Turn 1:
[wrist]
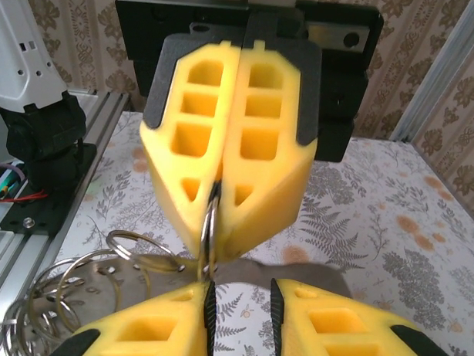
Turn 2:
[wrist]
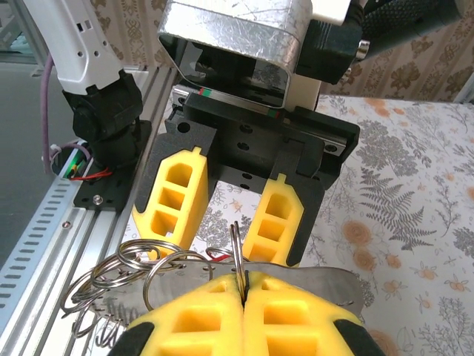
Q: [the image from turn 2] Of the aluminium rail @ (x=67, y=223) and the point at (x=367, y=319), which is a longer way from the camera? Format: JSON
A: {"estimate": "aluminium rail @ (x=67, y=223)"}
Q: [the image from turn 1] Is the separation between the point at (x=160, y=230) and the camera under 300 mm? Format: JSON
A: {"estimate": false}
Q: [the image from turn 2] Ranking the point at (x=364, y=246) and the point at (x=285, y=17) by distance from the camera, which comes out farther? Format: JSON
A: {"estimate": "point at (x=364, y=246)"}
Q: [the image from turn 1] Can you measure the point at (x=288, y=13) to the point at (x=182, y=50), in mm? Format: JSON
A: {"estimate_mm": 41}
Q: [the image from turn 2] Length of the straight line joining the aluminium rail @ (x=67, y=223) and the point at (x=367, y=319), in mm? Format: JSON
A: {"estimate_mm": 396}
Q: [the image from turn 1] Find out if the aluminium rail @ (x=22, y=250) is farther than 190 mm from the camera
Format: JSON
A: {"estimate": true}
